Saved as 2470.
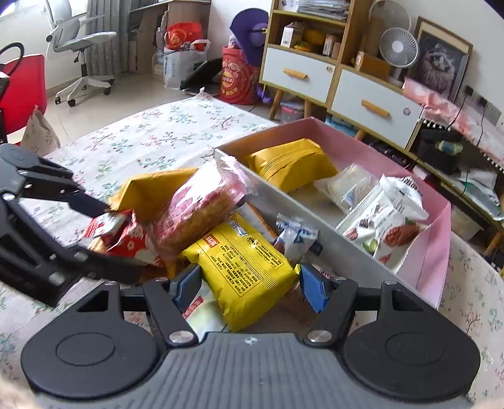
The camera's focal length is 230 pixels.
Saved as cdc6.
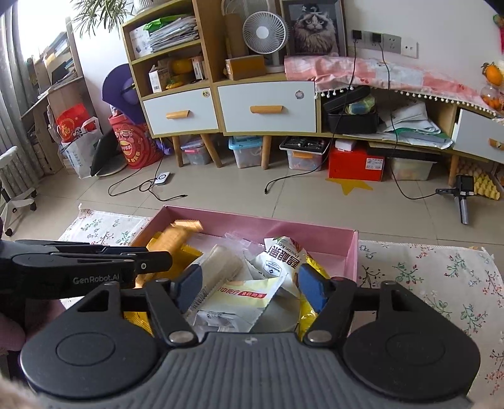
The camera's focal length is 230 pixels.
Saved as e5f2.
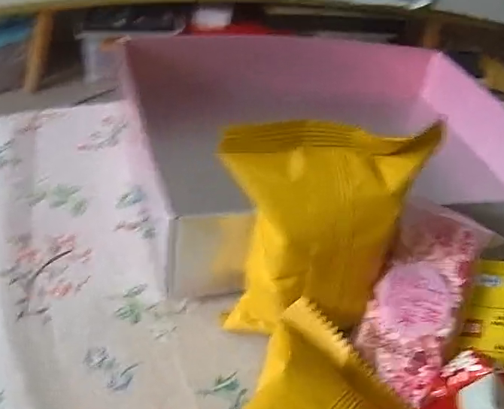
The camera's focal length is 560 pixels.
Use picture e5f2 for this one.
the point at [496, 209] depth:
266 mm.
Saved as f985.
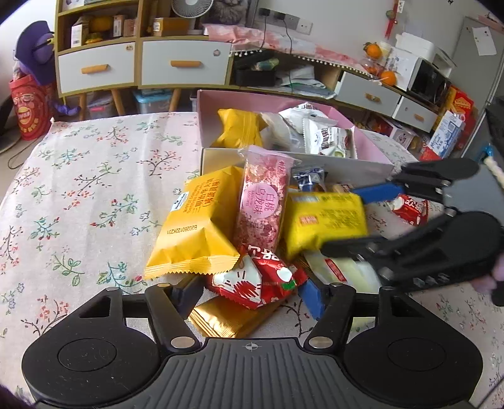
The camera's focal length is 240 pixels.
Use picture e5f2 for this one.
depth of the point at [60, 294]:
237 mm.
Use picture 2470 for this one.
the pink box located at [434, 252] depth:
197 mm.
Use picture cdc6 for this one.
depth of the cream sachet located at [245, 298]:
183 mm.
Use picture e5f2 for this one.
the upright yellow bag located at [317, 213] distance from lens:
193 mm.
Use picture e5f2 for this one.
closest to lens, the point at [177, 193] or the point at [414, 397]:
The point at [414, 397].
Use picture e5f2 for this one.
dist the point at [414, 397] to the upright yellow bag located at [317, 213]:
71 mm.
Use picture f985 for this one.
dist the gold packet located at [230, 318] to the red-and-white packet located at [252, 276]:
33 mm.
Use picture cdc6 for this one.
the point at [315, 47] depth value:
778 mm.
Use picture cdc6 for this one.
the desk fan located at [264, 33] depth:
692 mm.
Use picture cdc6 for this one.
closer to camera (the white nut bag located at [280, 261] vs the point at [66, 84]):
The white nut bag located at [280, 261].
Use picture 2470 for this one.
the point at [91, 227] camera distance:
151 mm.
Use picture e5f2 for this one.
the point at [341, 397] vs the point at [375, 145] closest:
The point at [341, 397].
